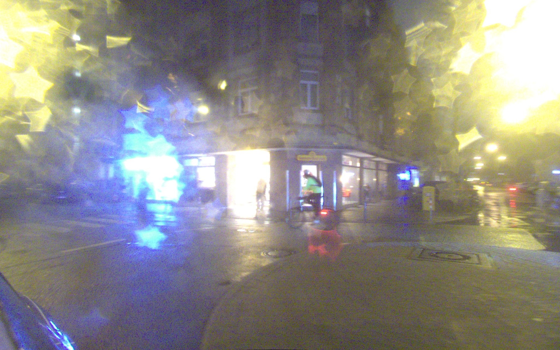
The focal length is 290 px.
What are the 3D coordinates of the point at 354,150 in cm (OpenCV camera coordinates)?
(401, -115, 1479)

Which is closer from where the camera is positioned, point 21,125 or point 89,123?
point 89,123

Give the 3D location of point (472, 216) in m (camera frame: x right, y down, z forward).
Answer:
(10.44, 2.21, 15.40)

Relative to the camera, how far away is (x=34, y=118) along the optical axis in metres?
32.5

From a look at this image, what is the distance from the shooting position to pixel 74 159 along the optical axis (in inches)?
1064

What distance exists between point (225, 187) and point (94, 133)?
16554 mm

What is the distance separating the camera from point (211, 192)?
17.2m

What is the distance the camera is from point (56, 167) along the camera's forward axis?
25.3 meters

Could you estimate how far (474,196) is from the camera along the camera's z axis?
16914 millimetres

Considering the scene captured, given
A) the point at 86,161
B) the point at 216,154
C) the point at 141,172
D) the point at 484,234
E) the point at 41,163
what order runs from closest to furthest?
the point at 484,234
the point at 216,154
the point at 141,172
the point at 86,161
the point at 41,163

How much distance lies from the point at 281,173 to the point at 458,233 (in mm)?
8002

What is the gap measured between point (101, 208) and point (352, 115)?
629 inches

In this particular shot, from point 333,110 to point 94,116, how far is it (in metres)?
21.5

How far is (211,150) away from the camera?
51.0 feet

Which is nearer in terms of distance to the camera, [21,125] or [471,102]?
[471,102]

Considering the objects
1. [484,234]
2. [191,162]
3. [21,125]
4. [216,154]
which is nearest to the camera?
[484,234]

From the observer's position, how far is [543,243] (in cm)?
710

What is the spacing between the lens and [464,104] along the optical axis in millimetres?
15504

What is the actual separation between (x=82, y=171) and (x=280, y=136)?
69.3 ft

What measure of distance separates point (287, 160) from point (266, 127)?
2.08 metres

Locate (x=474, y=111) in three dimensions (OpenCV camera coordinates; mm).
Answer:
(10832, -3297, 15813)

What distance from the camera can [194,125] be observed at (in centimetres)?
1827

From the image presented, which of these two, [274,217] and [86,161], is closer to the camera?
[274,217]
